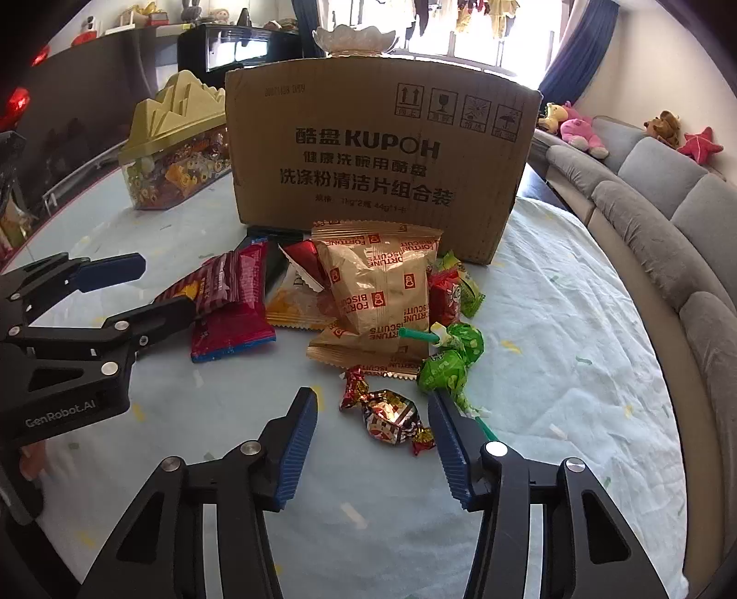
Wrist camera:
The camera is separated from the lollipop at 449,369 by 13 cm.
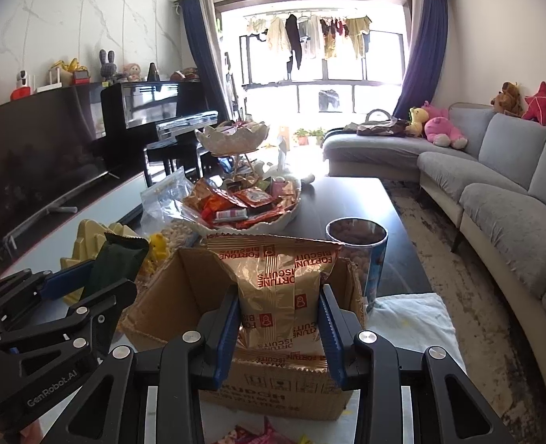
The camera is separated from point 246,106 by 383 cm.
